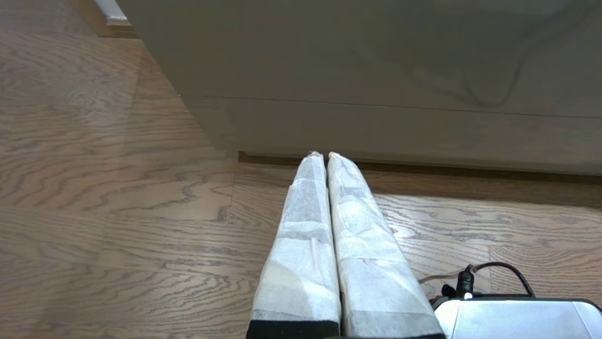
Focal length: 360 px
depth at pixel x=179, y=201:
0.90 m
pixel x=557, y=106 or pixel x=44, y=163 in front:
pixel x=557, y=106
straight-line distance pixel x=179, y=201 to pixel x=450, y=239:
0.66 m
